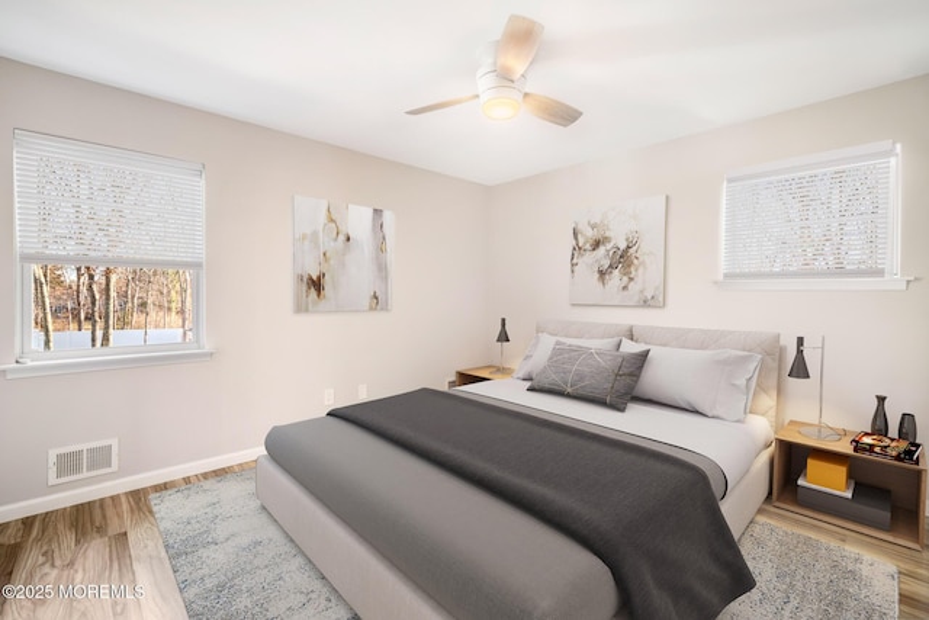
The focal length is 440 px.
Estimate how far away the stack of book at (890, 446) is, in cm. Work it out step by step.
Edges: (851, 440), (920, 454)
Physical size: about 36.3 cm
Size in the image = sqrt((920 - 851)^2 + (454 - 440)^2) = 70 px
Distance from the camera = focal length * physical size / size in the image = 440 * 36.3 / 70 = 228.2 cm
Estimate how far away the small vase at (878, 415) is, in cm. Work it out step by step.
Edges: (879, 394), (879, 435)
Physical size: about 22.3 cm
Size in the image = 435 - 394 = 41 px
Distance from the camera = focal length * physical size / size in the image = 440 * 22.3 / 41 = 239.3 cm
